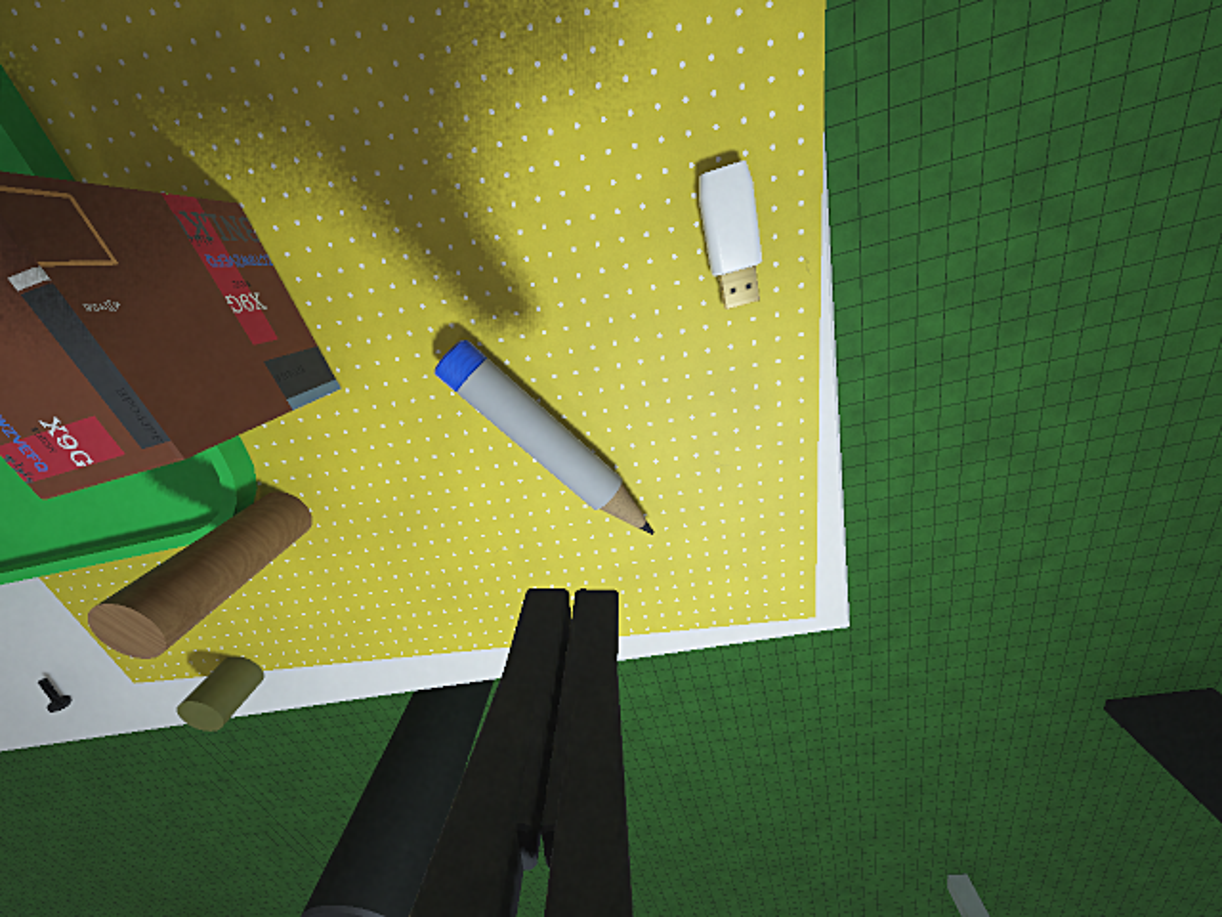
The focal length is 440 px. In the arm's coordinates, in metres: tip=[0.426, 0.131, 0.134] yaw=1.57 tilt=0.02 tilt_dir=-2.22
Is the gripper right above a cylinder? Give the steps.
Cylinder: at (197, 577)
Where the gripper would land: (603, 429)
Offset right in the image ≈ -0.143 m
Offset up in the image ≈ -0.038 m
Image right, in the arm's axes = (cos(yaw), sin(yaw)) = (cos(1.57), sin(1.57)) = (0.001, 1.000)
Image up, in the arm's axes = (-sin(yaw), cos(yaw)) = (-1.000, 0.001)
Move = offset right × image right + offset up × image up = -0.143 × (0.001, 1.000) + (-0.038) × (-1.000, 0.001) = (0.038, -0.143) m
Target = tip + move = (0.426, 0.131) + (0.038, -0.143) = (0.464, -0.012) m
Distance to move = √(0.038² + (-0.143)²) = 0.148 m
Lined up (within 0.02 m)? 0.148 ≥ 0.02, so no
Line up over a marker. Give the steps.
Marker: at (537, 432)
Where the gripper would land: (603, 429)
Offset right in the image ≈ -0.024 m
Offset up in the image ≈ 0.005 m
Image right, in the arm's axes = (cos(yaw), sin(yaw)) = (cos(1.57), sin(1.57)) = (0.001, 1.000)
Image up, in the arm's axes = (-sin(yaw), cos(yaw)) = (-1.000, 0.001)
Move = offset right × image right + offset up × image up = -0.024 × (0.001, 1.000) + 0.005 × (-1.000, 0.001) = (-0.005, -0.024) m
Target = tip + move = (0.426, 0.131) + (-0.005, -0.024) = (0.421, 0.107) m
Distance to move = √((-0.005)² + (-0.024)²) = 0.025 m
Lined up before moving (within 0.02 m)? 0.025 ≥ 0.02, so no
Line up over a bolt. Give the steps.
Bolt: at (54, 696)
Where the gripper would land: (603, 429)
Offset right in the image ≈ -0.341 m
Offset up in the image ≈ -0.178 m
Image right, in the arm's axes = (cos(yaw), sin(yaw)) = (cos(1.57), sin(1.57)) = (0.001, 1.000)
Image up, in the arm's axes = (-sin(yaw), cos(yaw)) = (-1.000, 0.001)
Move = offset right × image right + offset up × image up = -0.341 × (0.001, 1.000) + (-0.178) × (-1.000, 0.001) = (0.178, -0.341) m
Target = tip + move = (0.426, 0.131) + (0.178, -0.341) = (0.604, -0.210) m
Distance to move = √(0.178² + (-0.341)²) = 0.385 m
Lined up before moving (within 0.02 m)? 0.385 ≥ 0.02, so no
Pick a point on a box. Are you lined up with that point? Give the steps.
Box: at (138, 331)
Where the gripper would land: (603, 429)
Offset right in the image ≈ -0.117 m
Offset up in the image ≈ 0.049 m
Image right, in the arm's axes = (cos(yaw), sin(yaw)) = (cos(1.57), sin(1.57)) = (0.001, 1.000)
Image up, in the arm's axes = (-sin(yaw), cos(yaw)) = (-1.000, 0.001)
Move = offset right × image right + offset up × image up = -0.117 × (0.001, 1.000) + 0.049 × (-1.000, 0.001) = (-0.049, -0.117) m
Target = tip + move = (0.426, 0.131) + (-0.049, -0.117) = (0.377, 0.014) m
Distance to move = √((-0.049)² + (-0.117)²) = 0.127 m
Lined up (within 0.02 m)? 0.127 ≥ 0.02, so no
